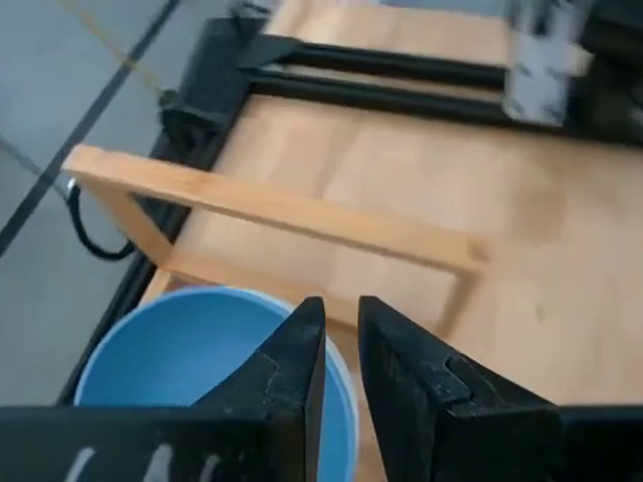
### What's the camera's distance to the surface at [377, 192]? Answer in a sentence.
It's about 42.3 centimeters away.

### is the surface at [98, 275] behind the surface at [474, 166] depth-wise
Yes or no?
yes

### Estimate depth: the surface at [302, 240]. Answer in a sentence.
The depth is 40.5 centimeters.

### What's the spatial distance between the surface at [452, 208] and the surface at [639, 177]? Tell me briefly.
Straight line: 17.4 centimeters.

### Say how far the surface at [377, 192] is from the surface at [98, 275]. Tell me briefly.
Estimated: 121.7 centimeters.

